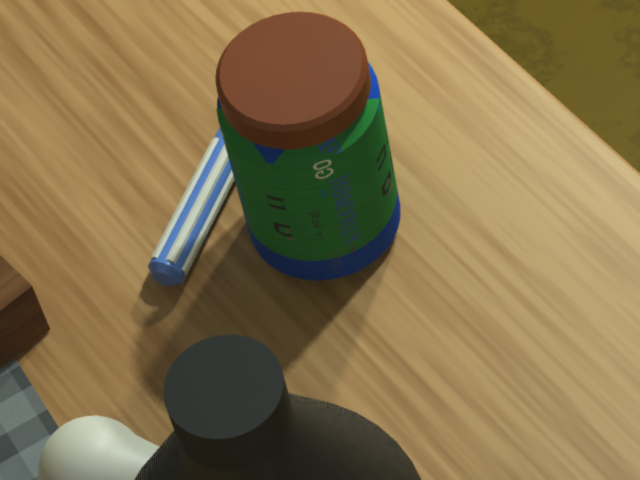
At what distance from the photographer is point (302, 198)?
91.1cm

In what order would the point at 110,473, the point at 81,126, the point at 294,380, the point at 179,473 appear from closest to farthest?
the point at 179,473, the point at 110,473, the point at 294,380, the point at 81,126

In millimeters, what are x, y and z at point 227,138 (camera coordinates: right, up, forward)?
(-36, 39, 905)

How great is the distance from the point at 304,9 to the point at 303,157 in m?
0.17

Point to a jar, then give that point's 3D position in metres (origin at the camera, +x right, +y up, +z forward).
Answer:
(308,145), at (-0.004, 0.036, 0.888)

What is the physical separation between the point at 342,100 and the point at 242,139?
0.146ft

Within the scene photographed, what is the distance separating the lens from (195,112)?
3.364 feet

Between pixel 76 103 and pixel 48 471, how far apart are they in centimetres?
21.2

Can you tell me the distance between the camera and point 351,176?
2.983 ft

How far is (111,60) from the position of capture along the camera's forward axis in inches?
41.31

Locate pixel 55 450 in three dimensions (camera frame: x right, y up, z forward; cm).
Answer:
(-10.1, -8.0, 88.7)

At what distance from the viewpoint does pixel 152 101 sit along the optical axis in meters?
1.03

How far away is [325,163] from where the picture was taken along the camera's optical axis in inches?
35.25

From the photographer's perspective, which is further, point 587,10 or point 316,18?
point 587,10

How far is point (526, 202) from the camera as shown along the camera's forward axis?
974 mm

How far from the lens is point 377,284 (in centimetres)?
96.0

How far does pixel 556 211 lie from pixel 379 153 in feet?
0.30

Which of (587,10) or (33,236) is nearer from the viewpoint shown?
(33,236)
